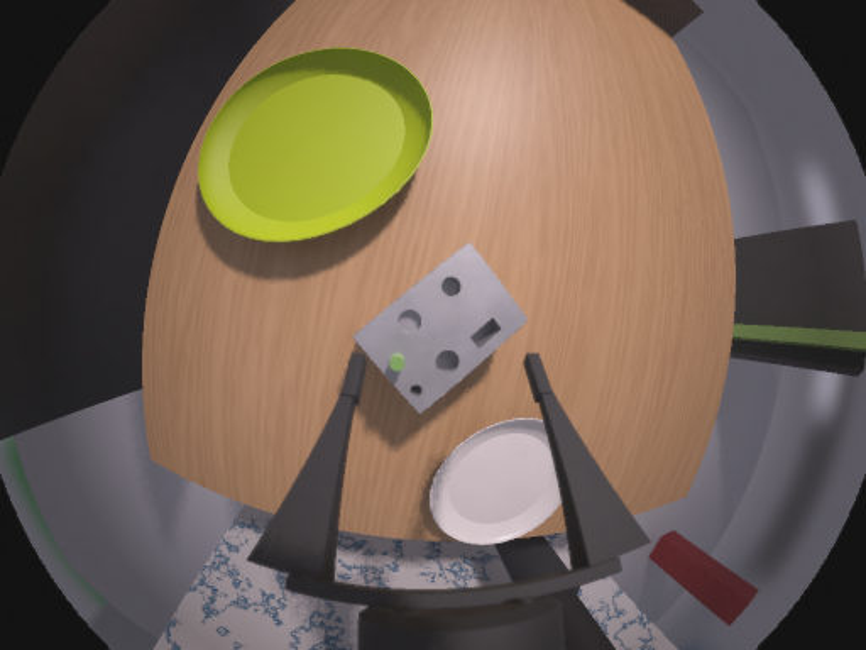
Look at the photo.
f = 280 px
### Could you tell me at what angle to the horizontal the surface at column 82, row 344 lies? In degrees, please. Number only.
90

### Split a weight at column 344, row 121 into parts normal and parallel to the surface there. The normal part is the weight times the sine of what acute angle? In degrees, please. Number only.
90

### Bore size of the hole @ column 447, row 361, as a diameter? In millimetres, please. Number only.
16

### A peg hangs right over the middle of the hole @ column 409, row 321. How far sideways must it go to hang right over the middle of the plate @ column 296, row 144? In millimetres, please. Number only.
194

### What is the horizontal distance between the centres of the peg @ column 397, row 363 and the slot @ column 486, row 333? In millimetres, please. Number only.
62

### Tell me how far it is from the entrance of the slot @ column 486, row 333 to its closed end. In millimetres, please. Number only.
19

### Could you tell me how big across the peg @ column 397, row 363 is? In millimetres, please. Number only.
9

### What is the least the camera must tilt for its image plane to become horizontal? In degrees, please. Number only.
8

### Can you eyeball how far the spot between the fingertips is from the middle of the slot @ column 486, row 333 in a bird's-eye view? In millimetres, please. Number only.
37

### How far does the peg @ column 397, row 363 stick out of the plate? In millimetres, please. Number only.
12

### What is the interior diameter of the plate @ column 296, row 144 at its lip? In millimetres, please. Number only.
219

